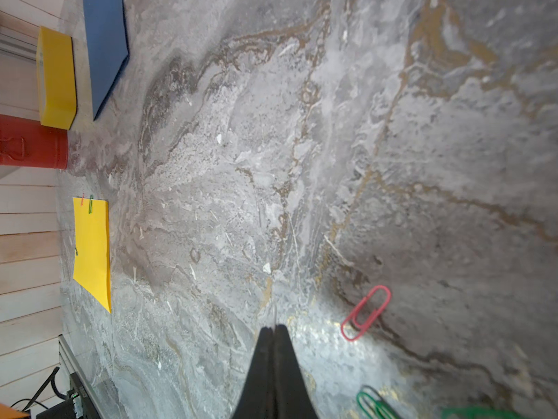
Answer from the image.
- 3D dist the surface at 319,57 to the surface at 161,192 (cm): 18
- the surface at 36,303 ↔ the surface at 506,271 distance (cm): 91
- lens-to-surface at 306,166 distance (cm): 12
